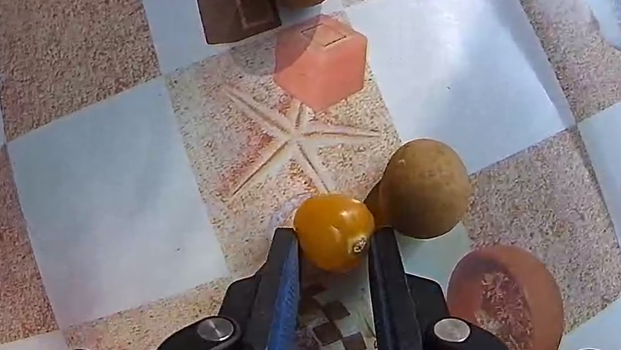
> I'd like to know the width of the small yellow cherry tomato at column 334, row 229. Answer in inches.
roughly 0.8 in
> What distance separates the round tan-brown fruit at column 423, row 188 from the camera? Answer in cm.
About 11.8 cm.
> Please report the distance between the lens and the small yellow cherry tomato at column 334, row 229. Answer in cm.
Estimated at 11.2 cm.
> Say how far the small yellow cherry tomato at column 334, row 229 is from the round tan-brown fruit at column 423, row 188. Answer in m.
Approximately 0.026 m.
